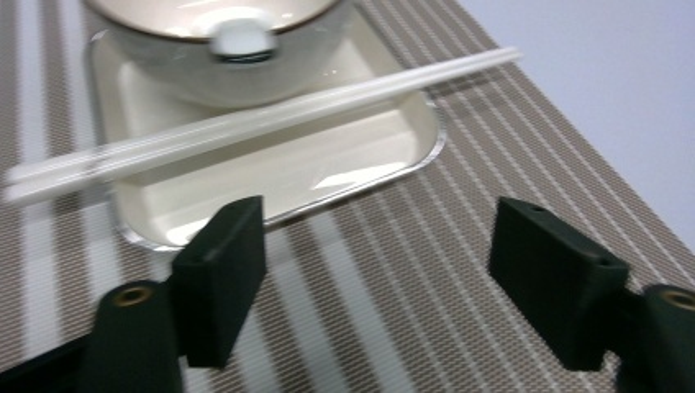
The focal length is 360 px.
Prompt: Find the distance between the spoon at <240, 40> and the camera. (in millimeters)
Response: Approximately 101 mm.

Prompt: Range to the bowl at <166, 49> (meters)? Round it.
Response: About 0.12 m.

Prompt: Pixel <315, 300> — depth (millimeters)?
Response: The depth is 147 mm.

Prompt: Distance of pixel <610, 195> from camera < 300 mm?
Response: yes

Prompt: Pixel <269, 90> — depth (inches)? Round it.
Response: Roughly 6 in.

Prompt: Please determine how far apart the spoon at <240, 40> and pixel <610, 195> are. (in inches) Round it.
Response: Roughly 8 in.

